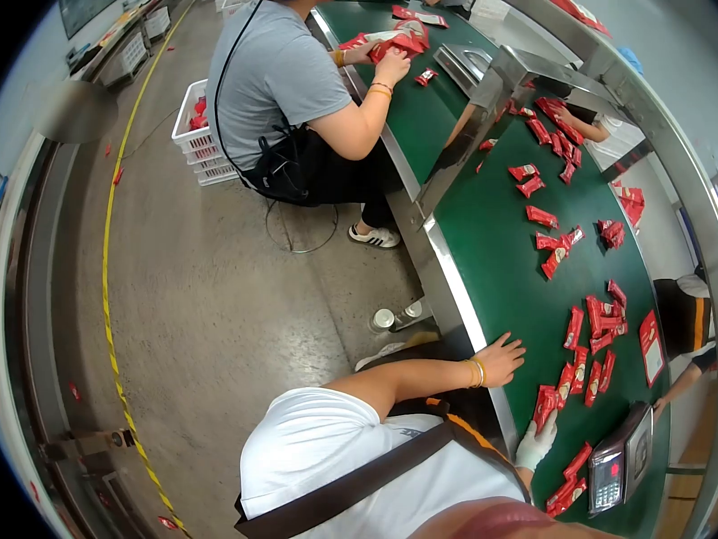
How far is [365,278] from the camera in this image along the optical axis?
4.056 feet

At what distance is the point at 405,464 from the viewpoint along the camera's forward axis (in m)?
0.197

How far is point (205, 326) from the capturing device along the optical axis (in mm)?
1105

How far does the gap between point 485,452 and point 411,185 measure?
59.3 centimetres

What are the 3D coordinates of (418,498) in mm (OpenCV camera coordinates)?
(42, 183, 160)

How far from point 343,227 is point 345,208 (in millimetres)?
113

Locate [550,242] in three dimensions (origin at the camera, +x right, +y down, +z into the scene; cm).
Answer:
(55.0, -7.9, 65.4)

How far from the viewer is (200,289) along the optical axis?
1.153 m

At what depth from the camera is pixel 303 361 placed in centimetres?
111.2

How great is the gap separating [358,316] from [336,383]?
0.829 meters

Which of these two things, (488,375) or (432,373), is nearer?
(432,373)

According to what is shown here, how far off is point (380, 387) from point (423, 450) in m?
0.151

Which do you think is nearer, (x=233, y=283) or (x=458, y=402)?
(x=458, y=402)

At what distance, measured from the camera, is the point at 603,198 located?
2.594 ft

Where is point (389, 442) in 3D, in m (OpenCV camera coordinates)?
(0.025, 0.161, 0.219)

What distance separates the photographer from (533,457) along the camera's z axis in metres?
0.423

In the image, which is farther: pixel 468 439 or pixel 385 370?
pixel 385 370

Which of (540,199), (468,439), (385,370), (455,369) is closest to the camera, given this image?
(468,439)

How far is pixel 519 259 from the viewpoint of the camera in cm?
65.6

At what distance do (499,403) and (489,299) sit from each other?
0.843 ft

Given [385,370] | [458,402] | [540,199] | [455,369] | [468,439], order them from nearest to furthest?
[468,439], [385,370], [455,369], [458,402], [540,199]

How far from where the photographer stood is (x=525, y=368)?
555 millimetres

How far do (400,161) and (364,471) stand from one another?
66.6 cm
